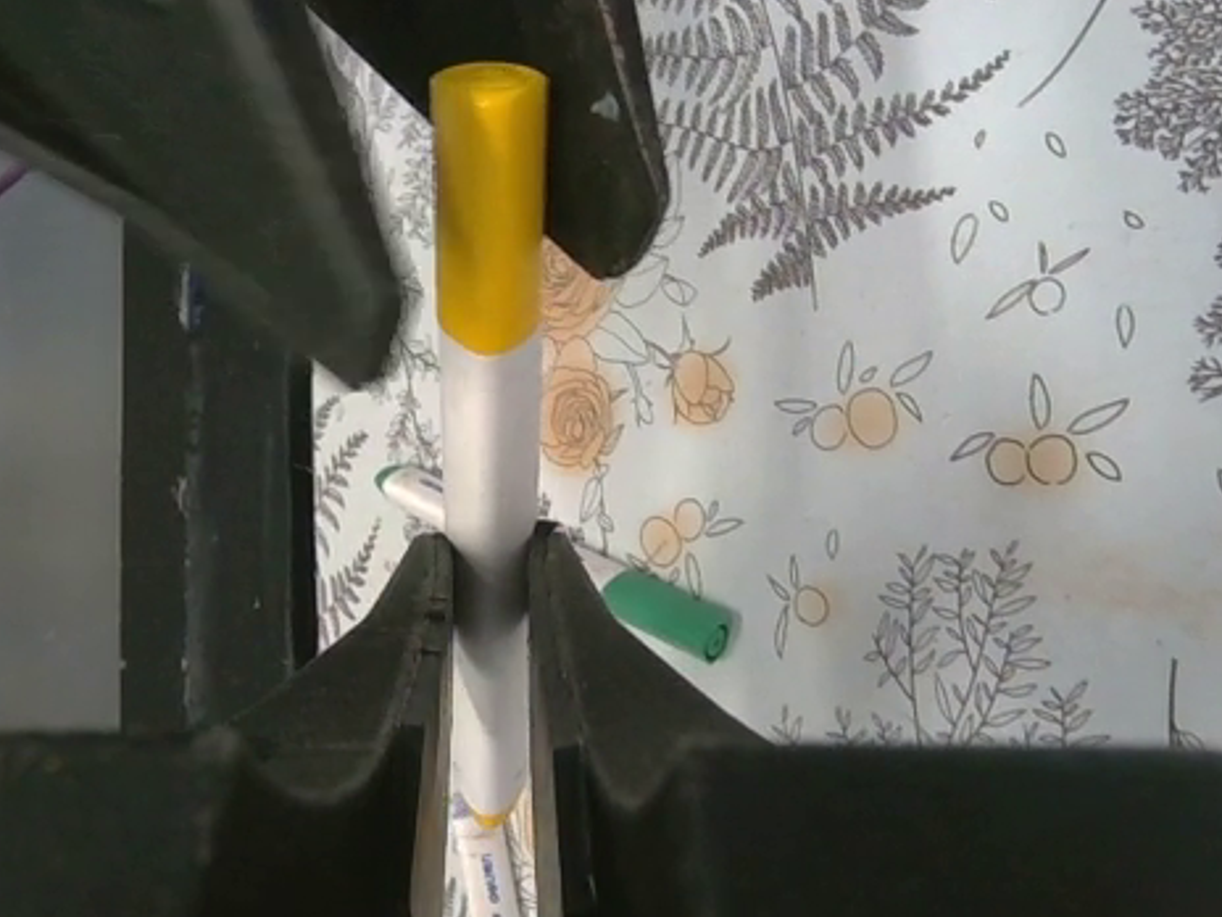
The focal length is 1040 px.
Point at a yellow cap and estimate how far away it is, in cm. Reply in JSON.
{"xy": [485, 104], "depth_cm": 10.6}
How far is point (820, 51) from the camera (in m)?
0.235
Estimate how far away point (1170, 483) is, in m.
0.181
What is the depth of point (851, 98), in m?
0.229
